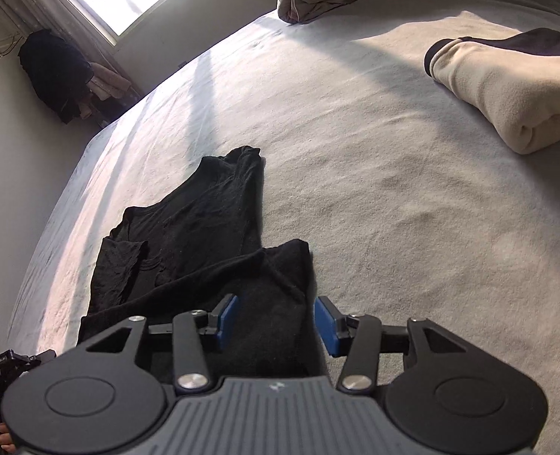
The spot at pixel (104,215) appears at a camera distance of 1.8 feet.
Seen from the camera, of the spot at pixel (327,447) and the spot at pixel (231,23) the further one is the spot at pixel (231,23).
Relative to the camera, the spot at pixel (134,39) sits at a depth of 5.9 feet.
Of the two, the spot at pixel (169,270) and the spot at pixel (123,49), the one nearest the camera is the spot at pixel (169,270).
